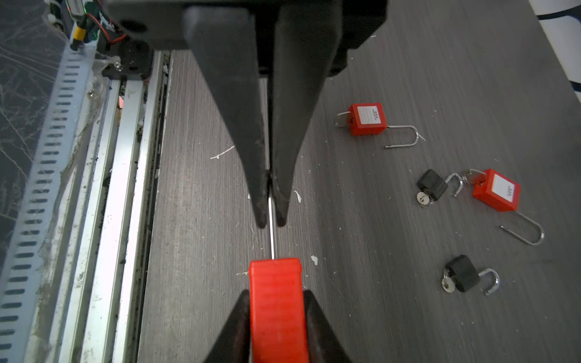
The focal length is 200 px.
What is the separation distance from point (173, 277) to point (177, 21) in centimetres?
23.5

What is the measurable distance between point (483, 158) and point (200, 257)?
1.409ft

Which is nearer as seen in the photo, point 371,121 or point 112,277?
point 112,277

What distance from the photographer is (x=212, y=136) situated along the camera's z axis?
279mm

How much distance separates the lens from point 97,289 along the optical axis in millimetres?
216

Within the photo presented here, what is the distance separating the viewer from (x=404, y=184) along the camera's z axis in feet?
0.941

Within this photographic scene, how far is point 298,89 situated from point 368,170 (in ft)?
0.822

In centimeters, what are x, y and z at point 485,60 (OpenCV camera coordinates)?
(38.1, -21.0, 37.2)

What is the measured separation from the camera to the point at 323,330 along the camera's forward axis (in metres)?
0.068

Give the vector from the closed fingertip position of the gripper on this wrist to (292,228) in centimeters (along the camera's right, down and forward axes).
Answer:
(2.0, 0.3, 16.0)

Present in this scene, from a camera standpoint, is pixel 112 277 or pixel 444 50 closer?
pixel 112 277

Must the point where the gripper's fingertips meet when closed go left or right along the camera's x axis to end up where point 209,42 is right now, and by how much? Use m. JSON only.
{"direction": "left", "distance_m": 0.018}

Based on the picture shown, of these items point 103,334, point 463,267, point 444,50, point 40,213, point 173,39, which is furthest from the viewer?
point 444,50

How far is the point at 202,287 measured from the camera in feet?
0.747

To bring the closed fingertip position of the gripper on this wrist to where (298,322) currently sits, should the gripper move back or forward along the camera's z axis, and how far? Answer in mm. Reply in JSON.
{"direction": "back", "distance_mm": 22}

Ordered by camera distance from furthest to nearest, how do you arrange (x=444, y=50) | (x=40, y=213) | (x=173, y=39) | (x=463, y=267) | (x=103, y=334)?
(x=444, y=50), (x=463, y=267), (x=40, y=213), (x=103, y=334), (x=173, y=39)

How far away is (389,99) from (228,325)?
0.365 meters

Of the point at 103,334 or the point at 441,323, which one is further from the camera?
the point at 441,323

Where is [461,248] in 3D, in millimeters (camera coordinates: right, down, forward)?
(245, 81, 270)

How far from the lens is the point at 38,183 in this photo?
23.6 centimetres

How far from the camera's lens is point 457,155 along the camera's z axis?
30.9 centimetres

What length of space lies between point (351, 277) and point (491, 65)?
44.7cm

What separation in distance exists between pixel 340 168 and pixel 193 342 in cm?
25.8

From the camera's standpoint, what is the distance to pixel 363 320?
0.766ft

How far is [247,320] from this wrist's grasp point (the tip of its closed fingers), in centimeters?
2.0

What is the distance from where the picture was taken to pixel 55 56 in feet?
0.928

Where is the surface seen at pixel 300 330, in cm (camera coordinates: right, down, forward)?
(0.8, 4.9, 7.2)
